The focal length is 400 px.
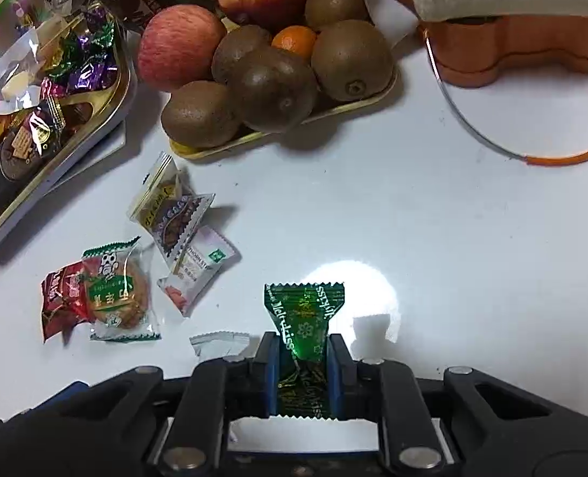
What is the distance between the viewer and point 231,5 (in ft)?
0.90

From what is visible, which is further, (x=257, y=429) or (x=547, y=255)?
(x=257, y=429)

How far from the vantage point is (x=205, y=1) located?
312 millimetres

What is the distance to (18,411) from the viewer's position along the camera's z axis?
1.087ft

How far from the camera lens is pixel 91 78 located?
0.31 m

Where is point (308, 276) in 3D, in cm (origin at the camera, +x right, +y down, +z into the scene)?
(1.0, 2.5, 26.0)

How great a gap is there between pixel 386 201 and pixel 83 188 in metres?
0.29

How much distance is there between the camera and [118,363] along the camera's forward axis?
296 millimetres

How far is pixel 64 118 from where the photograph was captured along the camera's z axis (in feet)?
1.04

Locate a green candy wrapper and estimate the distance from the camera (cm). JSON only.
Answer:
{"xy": [301, 322], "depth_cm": 14.3}

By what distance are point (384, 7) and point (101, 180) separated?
29.3 centimetres

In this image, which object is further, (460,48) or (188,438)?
(460,48)

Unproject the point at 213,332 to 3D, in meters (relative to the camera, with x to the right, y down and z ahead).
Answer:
(-0.057, 0.066, 0.273)

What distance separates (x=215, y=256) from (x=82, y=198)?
0.19 m

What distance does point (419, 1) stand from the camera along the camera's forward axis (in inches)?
7.75

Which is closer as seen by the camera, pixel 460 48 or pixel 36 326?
pixel 460 48

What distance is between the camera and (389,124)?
0.27 m

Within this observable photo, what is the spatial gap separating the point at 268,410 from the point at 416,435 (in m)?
0.05
